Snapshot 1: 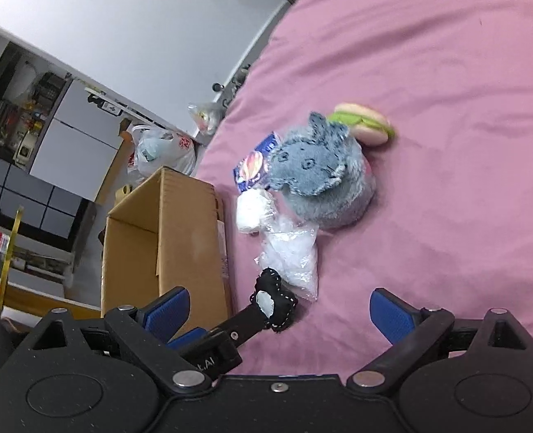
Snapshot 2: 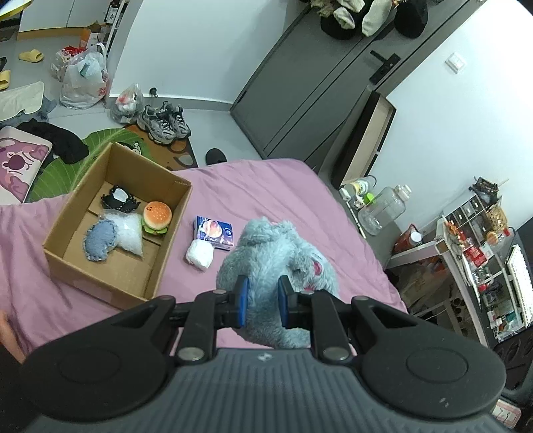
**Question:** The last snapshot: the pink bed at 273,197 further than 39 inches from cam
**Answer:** No

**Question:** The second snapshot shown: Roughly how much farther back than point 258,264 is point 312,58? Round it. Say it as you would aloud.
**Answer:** Forty inches

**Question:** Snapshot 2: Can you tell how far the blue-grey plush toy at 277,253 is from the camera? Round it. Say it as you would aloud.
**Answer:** Six inches

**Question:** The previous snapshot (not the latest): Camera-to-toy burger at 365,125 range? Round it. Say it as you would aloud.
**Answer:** Nine inches

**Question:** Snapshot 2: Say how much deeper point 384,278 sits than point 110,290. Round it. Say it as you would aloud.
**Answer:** Seventeen inches

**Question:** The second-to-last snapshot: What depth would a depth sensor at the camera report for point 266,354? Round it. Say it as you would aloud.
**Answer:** Ten inches

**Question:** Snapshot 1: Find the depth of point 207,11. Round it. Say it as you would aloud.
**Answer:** Forty-five inches

